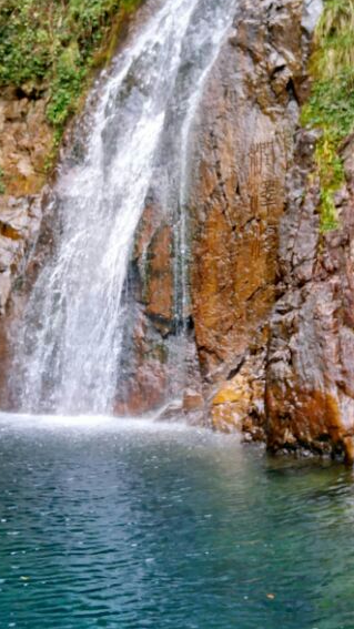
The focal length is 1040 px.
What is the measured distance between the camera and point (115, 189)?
53.2ft

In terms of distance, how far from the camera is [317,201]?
40.1 feet

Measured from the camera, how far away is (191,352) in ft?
46.8

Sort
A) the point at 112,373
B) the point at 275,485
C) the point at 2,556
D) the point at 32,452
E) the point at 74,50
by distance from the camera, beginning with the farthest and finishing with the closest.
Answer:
the point at 74,50
the point at 112,373
the point at 32,452
the point at 275,485
the point at 2,556

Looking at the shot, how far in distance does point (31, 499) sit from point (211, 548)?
8.14 ft

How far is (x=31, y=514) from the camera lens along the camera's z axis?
376 inches

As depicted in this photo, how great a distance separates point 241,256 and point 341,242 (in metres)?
2.33

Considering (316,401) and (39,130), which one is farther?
(39,130)

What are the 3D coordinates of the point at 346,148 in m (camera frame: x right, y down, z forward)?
(2.02, -1.98, 12.24)

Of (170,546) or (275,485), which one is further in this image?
(275,485)

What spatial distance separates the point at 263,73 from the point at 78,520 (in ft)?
24.2

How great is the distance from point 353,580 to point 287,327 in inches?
195

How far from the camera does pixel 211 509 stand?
9.34 metres

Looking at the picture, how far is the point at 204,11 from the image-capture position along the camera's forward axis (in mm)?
16496

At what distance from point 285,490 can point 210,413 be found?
3.64 metres

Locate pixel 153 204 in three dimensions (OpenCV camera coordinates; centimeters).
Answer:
(-34, -161, 1505)

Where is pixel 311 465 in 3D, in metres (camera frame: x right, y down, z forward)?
(1.43, 1.59, 11.10)

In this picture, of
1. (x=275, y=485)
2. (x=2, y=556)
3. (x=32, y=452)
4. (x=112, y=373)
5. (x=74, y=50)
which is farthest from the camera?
(x=74, y=50)

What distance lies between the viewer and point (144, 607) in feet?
23.2

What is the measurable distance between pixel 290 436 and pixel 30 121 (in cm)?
1007

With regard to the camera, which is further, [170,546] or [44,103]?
[44,103]

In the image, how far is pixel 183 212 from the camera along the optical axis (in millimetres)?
14598

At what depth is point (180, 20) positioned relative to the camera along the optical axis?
16862 millimetres
